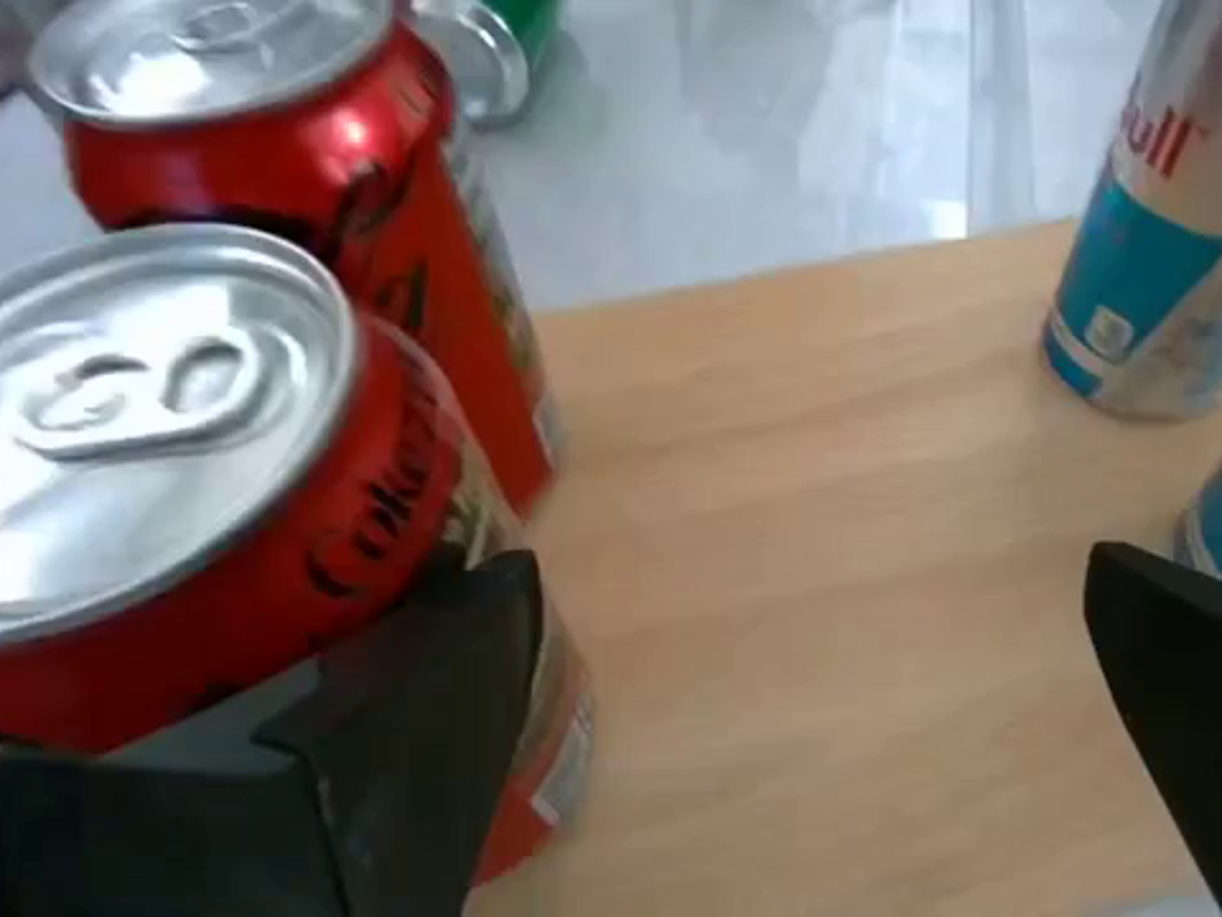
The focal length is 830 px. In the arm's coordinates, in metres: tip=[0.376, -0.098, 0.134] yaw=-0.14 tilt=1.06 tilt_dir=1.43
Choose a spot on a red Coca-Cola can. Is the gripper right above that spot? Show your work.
Red Coca-Cola can: pixel (258, 110)
Spot straight below the gripper: (786, 807)
Gap right in the picture ≈ -0.083 m
Gap up in the picture ≈ 0.063 m
Picture right, in the arm's axes = (cos(yaw), sin(yaw)) = (cos(-0.14), sin(-0.14)) = (0.990, -0.140)
Picture up, in the arm's axes = (-sin(yaw), cos(yaw)) = (0.140, 0.990)
Move = gap right × picture right + gap up × picture up = -0.083 × (0.990, -0.140) + 0.063 × (0.140, 0.990) = (-0.073, 0.074) m
Goal = tip + move = (0.376, -0.098) + (-0.073, 0.074) = (0.303, -0.024) m
Length of the move = √((-0.073)² + 0.074²) = 0.104 m
Lined up (within 0.02 m)? 0.104 ≥ 0.02, so no
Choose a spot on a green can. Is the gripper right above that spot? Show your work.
Green can: pixel (512, 39)
Spot straight below the gripper: (786, 807)
Gap right in the picture ≈ -0.112 m
Gap up in the picture ≈ 0.328 m
Picture right, in the arm's axes = (cos(yaw), sin(yaw)) = (cos(-0.14), sin(-0.14)) = (0.990, -0.140)
Picture up, in the arm's axes = (-sin(yaw), cos(yaw)) = (0.140, 0.990)
Move = gap right × picture right + gap up × picture up = -0.112 × (0.990, -0.140) + 0.328 × (0.140, 0.990) = (-0.065, 0.340) m
Goal = tip + move = (0.376, -0.098) + (-0.065, 0.340) = (0.311, 0.242) m
Length of the move = √((-0.065)² + 0.340²) = 0.346 m
Lined up (within 0.02 m)? 0.346 ≥ 0.02, so no
